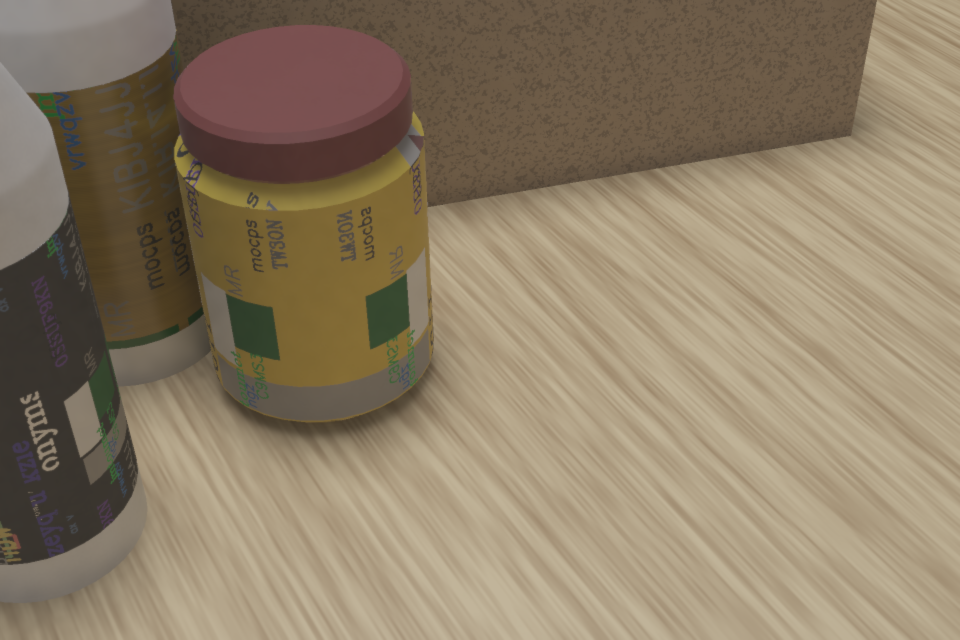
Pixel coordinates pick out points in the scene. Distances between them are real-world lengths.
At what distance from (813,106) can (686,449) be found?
0.591ft

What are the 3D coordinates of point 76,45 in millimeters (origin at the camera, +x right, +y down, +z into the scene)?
(-102, -69, 328)

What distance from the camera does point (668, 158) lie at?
1.601 feet

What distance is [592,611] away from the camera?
0.33 metres

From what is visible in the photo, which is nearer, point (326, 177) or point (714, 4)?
point (326, 177)

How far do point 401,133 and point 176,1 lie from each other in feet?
0.34

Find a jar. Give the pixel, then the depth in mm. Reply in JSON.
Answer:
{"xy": [307, 219], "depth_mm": 332}

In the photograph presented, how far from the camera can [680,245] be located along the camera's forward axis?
0.45 metres

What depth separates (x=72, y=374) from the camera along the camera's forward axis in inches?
11.95

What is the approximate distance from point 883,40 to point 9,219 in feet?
1.36

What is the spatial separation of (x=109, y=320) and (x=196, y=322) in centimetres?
2.8

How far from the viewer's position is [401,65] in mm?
346

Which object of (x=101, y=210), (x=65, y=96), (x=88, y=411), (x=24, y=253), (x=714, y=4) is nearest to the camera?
(x=24, y=253)

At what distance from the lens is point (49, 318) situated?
0.29m

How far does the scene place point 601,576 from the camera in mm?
338

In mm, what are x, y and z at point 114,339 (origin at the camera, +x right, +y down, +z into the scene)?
(-109, 6, 386)

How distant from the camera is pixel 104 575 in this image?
1.117 feet

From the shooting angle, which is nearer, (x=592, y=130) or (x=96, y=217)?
(x=96, y=217)
